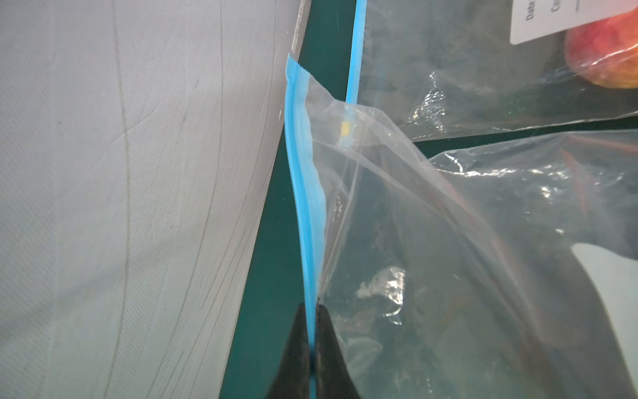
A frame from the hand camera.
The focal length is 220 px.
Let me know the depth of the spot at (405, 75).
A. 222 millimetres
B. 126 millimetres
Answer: A
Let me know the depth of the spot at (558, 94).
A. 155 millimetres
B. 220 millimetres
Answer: A
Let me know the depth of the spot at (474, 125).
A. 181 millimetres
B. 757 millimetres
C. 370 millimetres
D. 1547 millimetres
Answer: A
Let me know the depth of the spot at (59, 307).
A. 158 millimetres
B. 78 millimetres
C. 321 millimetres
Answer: A
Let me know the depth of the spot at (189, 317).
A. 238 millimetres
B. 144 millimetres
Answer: A
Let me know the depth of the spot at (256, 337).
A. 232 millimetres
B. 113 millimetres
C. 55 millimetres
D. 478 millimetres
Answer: A
